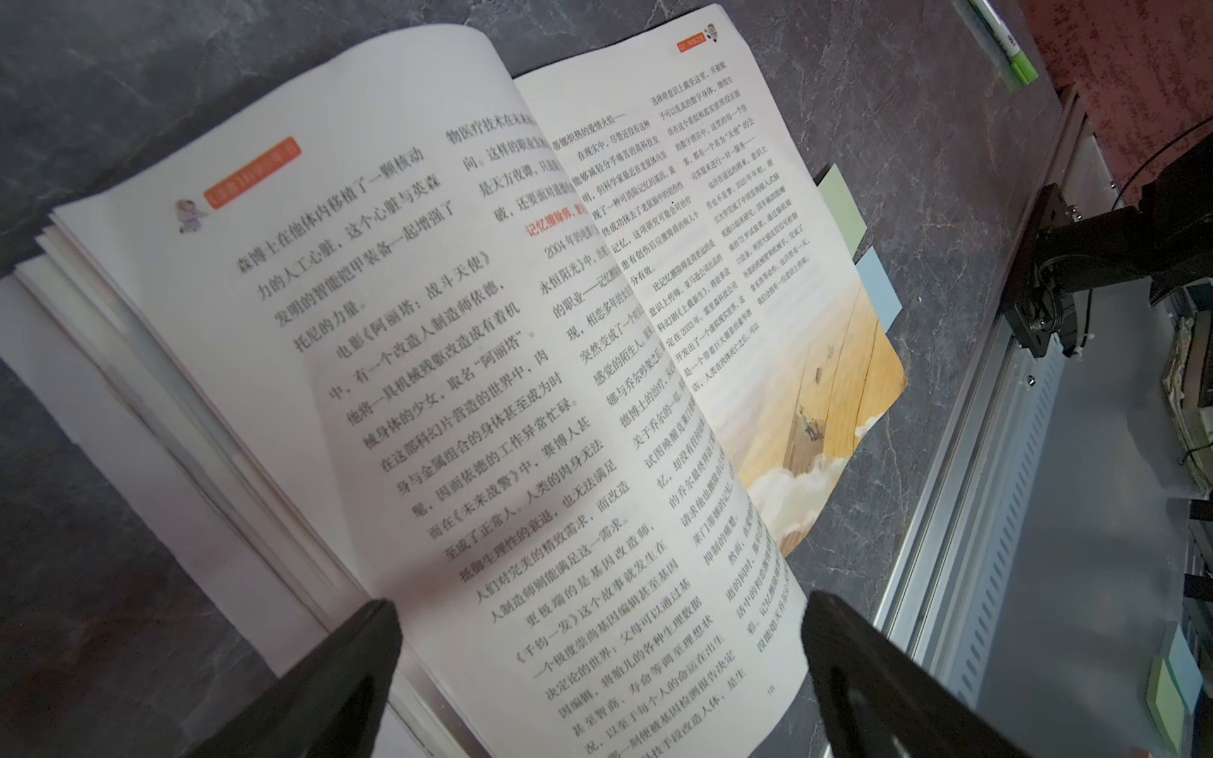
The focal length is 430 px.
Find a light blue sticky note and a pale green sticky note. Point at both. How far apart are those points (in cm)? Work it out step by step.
Light blue sticky note: at (869, 266), depth ≈ 30.9 cm
Pale green sticky note: at (836, 193), depth ≈ 29.3 cm
Offset in the image plane ≈ 5.5 cm
Depth offset = 30.9 − 29.3 = 1.6 cm
Total distance = √(offset in the image plane² + depth offset²) = √(5.5² + 1.6²) = 5.7 cm
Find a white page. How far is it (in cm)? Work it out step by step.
Pixel: (659, 117)
Opposite edges: (619, 43), (850, 453)
Span in pixels = √((850 − 619)² + (453 − 43)²) = 471 px
Actual span ≈ 25.8 cm
Distance = focal length × actual span / span in pixels = 430 × 25.8 / 471 = 23.6 cm
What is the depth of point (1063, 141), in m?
0.51
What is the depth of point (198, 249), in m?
0.13
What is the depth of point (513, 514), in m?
0.14
